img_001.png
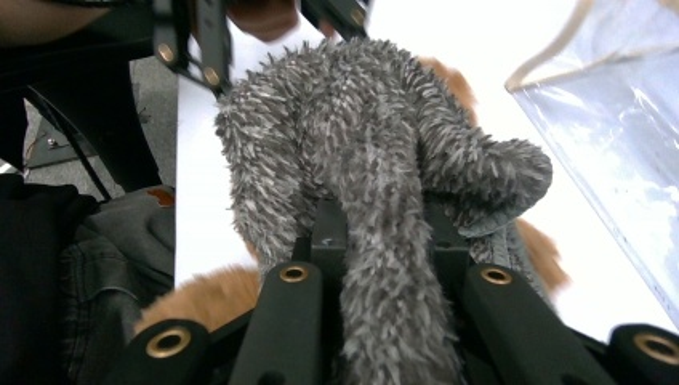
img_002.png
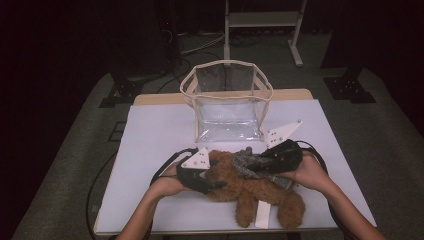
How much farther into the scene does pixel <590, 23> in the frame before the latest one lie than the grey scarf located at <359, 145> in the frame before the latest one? 26.3 centimeters
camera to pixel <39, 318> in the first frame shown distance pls 23.5 centimeters
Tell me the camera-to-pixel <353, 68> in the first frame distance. 11.9 centimeters
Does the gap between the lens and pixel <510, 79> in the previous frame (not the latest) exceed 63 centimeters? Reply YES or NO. NO
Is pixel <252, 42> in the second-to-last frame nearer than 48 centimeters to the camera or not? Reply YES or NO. YES
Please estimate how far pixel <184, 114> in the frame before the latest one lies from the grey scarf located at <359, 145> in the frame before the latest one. 28.4 centimeters
